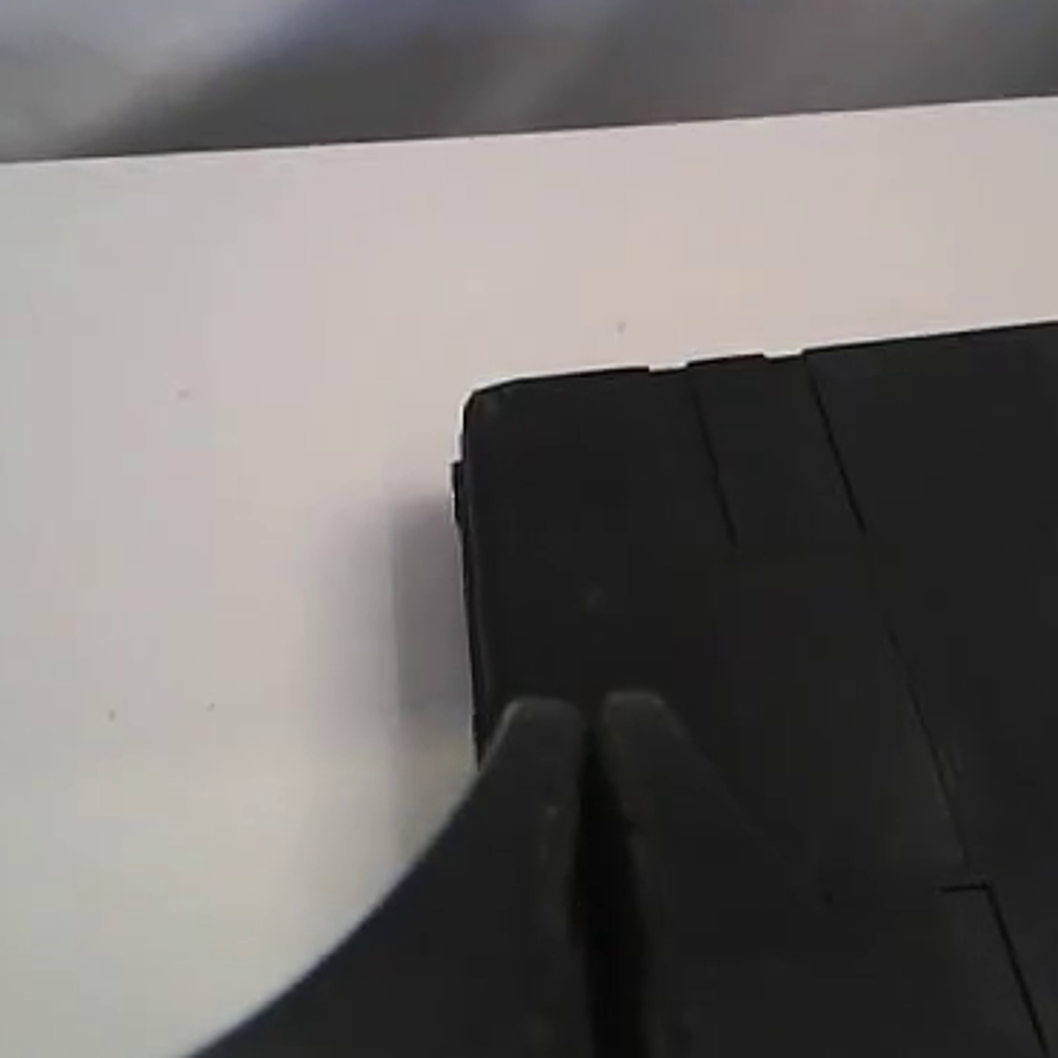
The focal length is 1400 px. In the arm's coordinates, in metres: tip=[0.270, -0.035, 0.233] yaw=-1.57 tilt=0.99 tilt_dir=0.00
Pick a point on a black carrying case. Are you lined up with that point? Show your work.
Black carrying case: pixel (896, 601)
Going straight down, the gripper lands: below the picture
Gap right in the picture: about 0.087 m
Gap up in the picture: about 0.159 m
Picture right, in the arm's axes = (cos(yaw), sin(yaw)) = (cos(-1.57), sin(-1.57)) = (0.001, -1.000)
Picture up, in the arm's axes = (-sin(yaw), cos(yaw)) = (1.000, 0.001)
Move = gap right * picture right + gap up * picture up = 0.087 * (0.001, -1.000) + 0.159 * (1.000, 0.001) = (0.159, -0.087) m
Goal = tip + move = (0.270, -0.035) + (0.159, -0.087) = (0.429, -0.122) m
Distance to move = sqrt(0.159^2 + (-0.087)^2) = 0.181 m
Lined up (within 0.02 m)? 0.181 >= 0.02, so no
